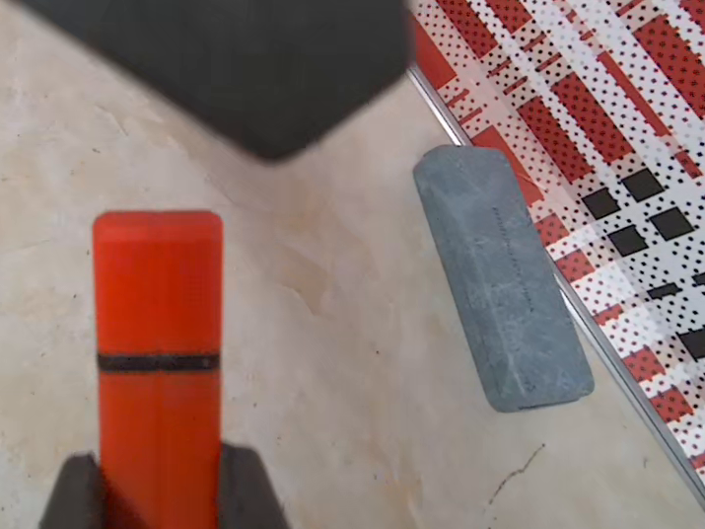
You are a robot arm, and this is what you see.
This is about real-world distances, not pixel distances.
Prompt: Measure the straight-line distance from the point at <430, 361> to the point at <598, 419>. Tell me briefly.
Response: Roughly 6 inches in a straight line.

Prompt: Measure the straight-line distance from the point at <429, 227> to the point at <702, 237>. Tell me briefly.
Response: Roughly 7 inches in a straight line.

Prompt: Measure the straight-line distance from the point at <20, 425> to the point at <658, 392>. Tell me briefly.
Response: Roughly 19 inches in a straight line.

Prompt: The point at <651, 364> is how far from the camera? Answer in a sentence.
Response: The depth is 24 inches.

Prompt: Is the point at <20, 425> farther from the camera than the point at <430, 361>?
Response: No.

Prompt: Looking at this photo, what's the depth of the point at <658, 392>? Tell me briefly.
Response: Around 24 inches.

